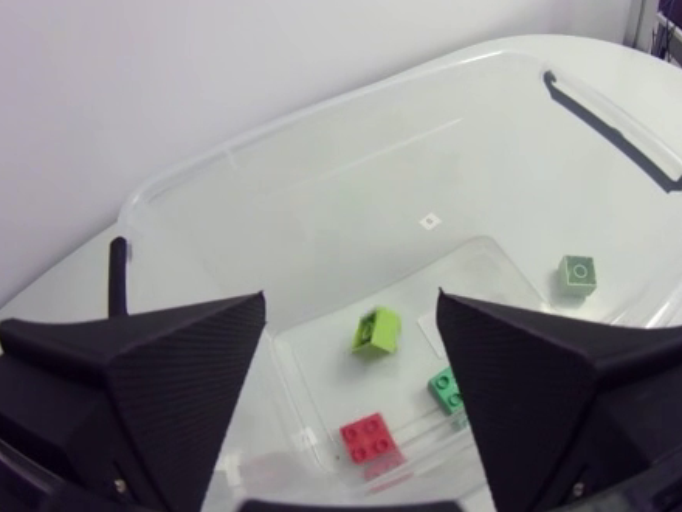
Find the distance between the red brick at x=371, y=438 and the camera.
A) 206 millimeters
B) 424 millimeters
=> A
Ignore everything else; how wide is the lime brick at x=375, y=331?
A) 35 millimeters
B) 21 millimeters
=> A
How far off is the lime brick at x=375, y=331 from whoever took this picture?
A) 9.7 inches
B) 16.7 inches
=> A
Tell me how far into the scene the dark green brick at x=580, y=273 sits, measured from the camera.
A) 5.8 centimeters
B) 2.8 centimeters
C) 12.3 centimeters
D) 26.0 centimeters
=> D
